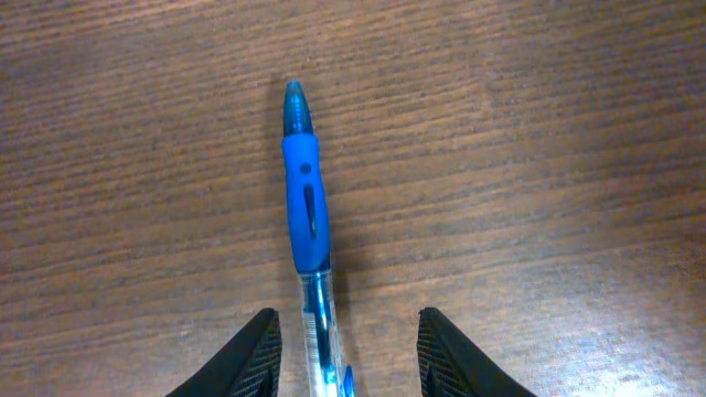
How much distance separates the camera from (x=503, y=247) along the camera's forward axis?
4.48 inches

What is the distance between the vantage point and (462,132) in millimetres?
113

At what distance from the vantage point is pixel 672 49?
110mm

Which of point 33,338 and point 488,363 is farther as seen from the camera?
point 33,338

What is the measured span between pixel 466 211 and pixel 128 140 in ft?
0.38

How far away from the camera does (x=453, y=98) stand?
0.11 meters

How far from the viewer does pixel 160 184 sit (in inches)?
4.70

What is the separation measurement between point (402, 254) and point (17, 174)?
0.440 ft

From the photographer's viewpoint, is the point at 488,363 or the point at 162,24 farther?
the point at 162,24

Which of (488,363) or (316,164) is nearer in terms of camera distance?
(488,363)

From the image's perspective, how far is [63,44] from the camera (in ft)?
0.40

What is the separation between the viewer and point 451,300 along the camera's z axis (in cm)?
11.5

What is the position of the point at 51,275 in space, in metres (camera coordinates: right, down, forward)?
(-0.104, 0.026, 0.122)

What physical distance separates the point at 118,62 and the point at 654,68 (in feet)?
0.57

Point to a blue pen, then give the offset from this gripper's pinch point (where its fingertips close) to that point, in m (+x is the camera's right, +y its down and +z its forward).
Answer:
(306, 199), offset (-0.013, -0.034, 0.009)

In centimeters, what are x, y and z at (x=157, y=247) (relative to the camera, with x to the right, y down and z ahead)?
(-6.6, 1.6, 12.0)

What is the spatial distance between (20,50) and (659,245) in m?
0.22

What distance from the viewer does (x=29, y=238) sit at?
0.12 meters
